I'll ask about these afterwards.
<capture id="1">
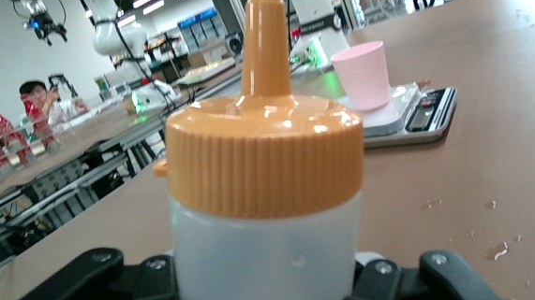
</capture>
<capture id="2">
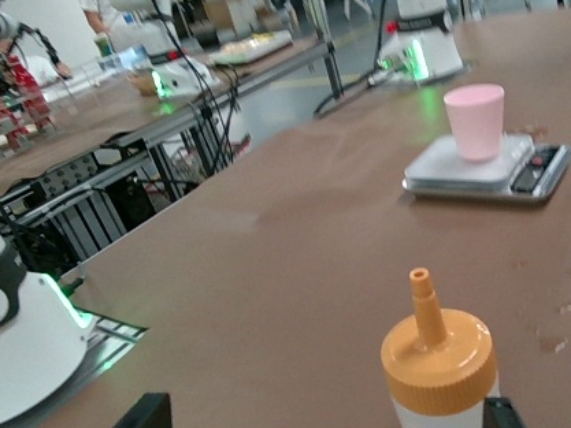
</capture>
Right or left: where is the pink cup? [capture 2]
right
